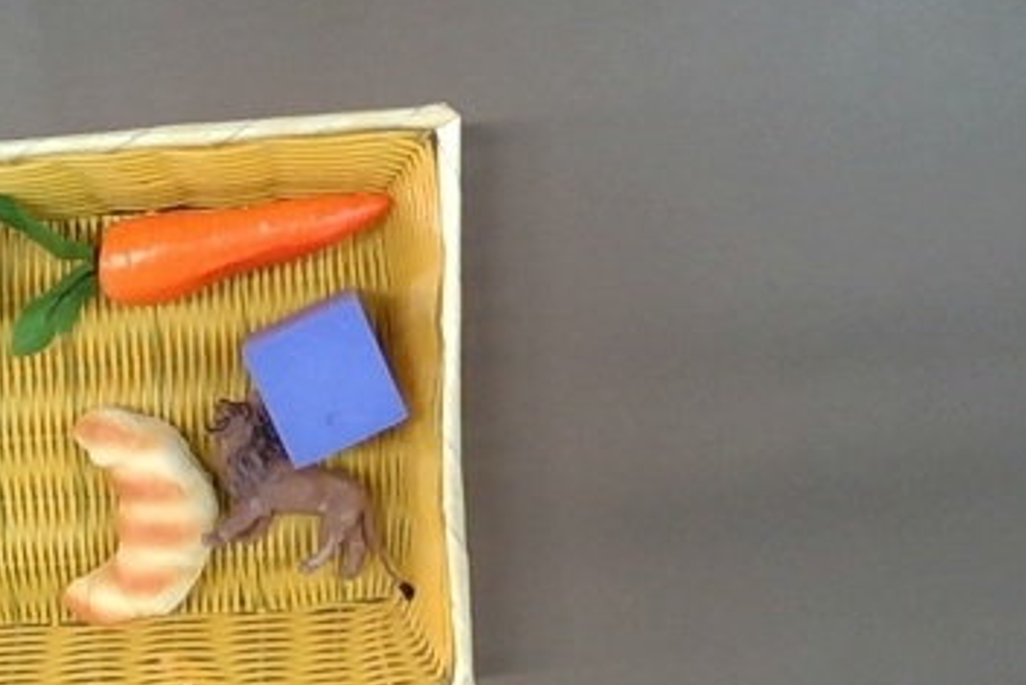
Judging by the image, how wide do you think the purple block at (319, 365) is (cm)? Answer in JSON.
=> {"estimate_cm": 6.0}
